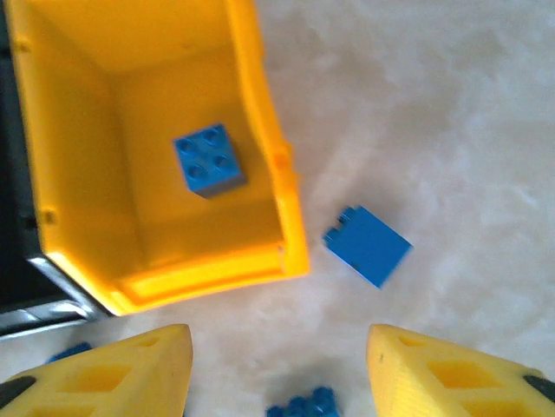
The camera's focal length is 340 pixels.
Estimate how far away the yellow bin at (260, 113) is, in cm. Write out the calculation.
Physical size: about 12.3 cm
Edge pixels: (30, 163), (278, 124)
Apparent size = sqrt((278 - 30)^2 + (163 - 124)^2) = 251 px
Depth = focal length * physical size / apparent size = 340 * 12.3 / 251 = 16.7 cm
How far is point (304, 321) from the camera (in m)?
0.225
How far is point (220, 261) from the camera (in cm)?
18.8
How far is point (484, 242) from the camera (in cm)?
22.1
